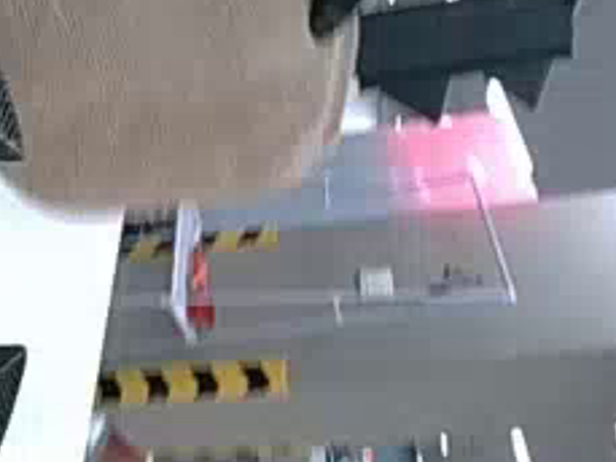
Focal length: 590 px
**How far does the spot at pixel <100, 409> lie from the point of view of this shot, in feet? Digits only.**
7.2

**How much extra depth does the spot at pixel <501, 141> have over the spot at pixel <391, 76>, in feet? Digits only.**
1.8

**How far off is the spot at pixel <477, 248> from whoever took this picture, in feet? Digits only.**
7.7

**How far is the spot at pixel <345, 213> from where the picture was taken, in feet? Digits only.**
8.2

**How far is the spot at pixel <442, 425> from me, looking through this camera, in feet? Digits only.**
8.3

**Work out how far the spot at pixel <127, 280> is from the camera's viewpoint. [feet] Digits only.**
7.9

**Work out how far the spot at pixel <477, 248> is from the spot at pixel <501, 141>. [feet] Digits only.**
2.0

**What's the length of the vector from the spot at pixel <127, 280> to the spot at pixel <100, 409>, in feet? Digits only.**
1.8

